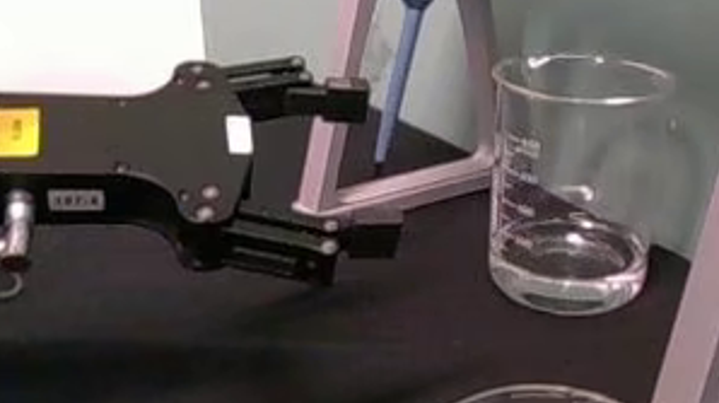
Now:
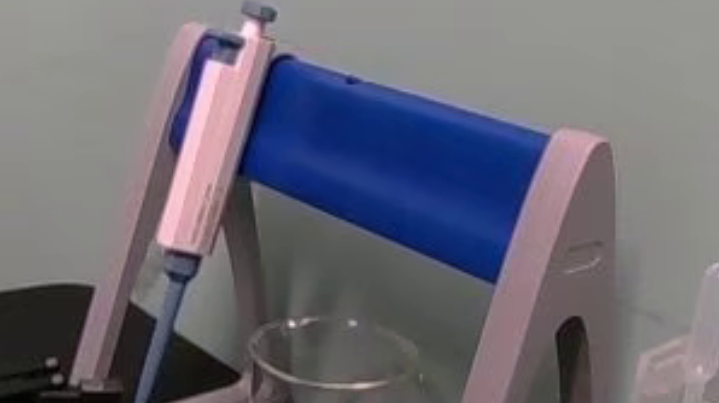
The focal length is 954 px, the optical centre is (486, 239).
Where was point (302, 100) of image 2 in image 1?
out of view
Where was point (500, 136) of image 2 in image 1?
out of view
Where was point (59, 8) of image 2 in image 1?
out of view
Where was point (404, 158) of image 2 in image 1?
out of view
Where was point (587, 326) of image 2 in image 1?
out of view
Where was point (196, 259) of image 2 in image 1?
out of view
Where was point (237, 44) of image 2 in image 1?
out of view
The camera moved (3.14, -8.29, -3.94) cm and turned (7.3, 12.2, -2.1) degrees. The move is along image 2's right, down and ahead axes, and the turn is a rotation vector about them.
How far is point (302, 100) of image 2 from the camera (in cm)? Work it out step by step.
In image 1: out of view, so can't triangulate
Depth by eye ≈ 49.9 cm
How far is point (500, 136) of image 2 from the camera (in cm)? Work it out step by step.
In image 1: out of view, so can't triangulate
Depth by eye ≈ 42.1 cm
